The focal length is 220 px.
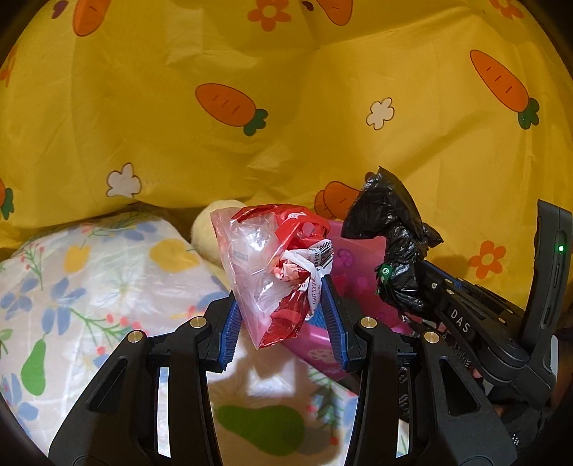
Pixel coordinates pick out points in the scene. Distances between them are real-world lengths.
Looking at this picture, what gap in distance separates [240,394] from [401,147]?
1.441 feet

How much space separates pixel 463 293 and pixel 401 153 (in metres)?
0.31

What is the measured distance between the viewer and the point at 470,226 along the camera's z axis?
0.984 feet

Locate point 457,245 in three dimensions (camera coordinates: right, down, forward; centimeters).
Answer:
(34.1, 3.3, 32.9)

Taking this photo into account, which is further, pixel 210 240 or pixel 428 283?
pixel 210 240

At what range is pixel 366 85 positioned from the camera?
0.35 meters

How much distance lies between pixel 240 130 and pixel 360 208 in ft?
1.13

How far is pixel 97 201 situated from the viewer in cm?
25.6

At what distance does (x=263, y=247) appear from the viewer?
0.12 metres

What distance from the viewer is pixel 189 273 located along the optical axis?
28.9 centimetres

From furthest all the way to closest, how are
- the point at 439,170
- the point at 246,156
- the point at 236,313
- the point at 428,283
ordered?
the point at 246,156
the point at 439,170
the point at 428,283
the point at 236,313

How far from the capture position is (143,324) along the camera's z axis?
202 millimetres

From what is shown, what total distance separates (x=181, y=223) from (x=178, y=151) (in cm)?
14.9

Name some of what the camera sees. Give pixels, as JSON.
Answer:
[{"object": "cream plush ball", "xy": [208, 229]}, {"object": "floral sheet", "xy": [90, 280]}]

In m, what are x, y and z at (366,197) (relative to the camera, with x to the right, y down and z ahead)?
(0.079, -0.030, 0.198)

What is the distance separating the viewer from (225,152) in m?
0.45

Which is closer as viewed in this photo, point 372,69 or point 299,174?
point 372,69

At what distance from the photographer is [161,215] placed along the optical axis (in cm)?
38.4
